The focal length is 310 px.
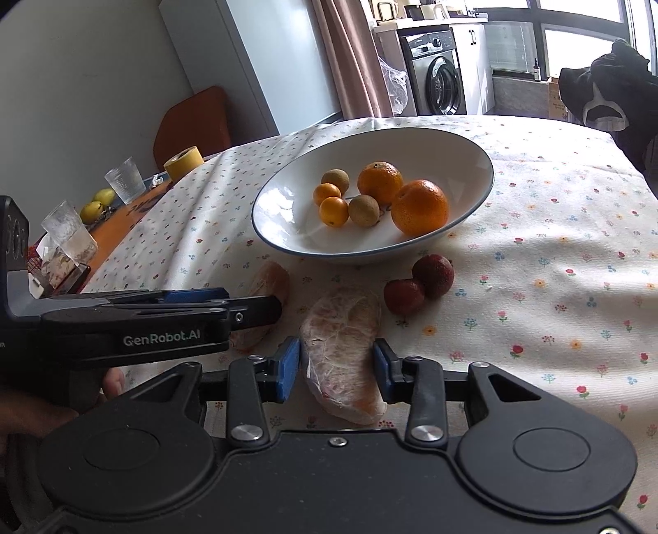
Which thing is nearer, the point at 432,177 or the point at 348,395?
the point at 348,395

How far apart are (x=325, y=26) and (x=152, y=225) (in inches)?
40.32

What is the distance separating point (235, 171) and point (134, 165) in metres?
0.364

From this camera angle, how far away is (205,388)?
0.083 metres

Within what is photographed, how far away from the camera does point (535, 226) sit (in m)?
0.197

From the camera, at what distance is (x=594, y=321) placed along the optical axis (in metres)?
0.132

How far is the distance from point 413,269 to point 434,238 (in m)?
0.024

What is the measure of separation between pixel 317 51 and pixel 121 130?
0.894 metres

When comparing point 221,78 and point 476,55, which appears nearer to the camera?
point 221,78

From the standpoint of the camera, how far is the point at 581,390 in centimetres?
10.9

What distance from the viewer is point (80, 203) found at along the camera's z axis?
936 millimetres

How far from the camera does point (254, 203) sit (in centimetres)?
25.9

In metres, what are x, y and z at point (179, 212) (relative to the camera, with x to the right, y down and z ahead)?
(-0.239, -0.088, 0.416)

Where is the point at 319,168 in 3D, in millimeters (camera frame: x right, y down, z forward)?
(-19, -109, 313)

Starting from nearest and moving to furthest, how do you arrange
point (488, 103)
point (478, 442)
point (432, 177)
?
point (478, 442)
point (432, 177)
point (488, 103)

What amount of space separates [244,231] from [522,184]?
27.8 cm

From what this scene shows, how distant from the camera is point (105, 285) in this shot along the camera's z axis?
1.099ft

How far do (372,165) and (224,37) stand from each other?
97.4 cm

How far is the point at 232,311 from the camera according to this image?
145 millimetres

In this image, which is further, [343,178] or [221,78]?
[221,78]

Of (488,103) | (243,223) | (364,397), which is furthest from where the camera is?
(488,103)

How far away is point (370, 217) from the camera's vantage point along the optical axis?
0.236m

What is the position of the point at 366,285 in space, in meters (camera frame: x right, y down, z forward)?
(0.019, 0.010, 0.207)
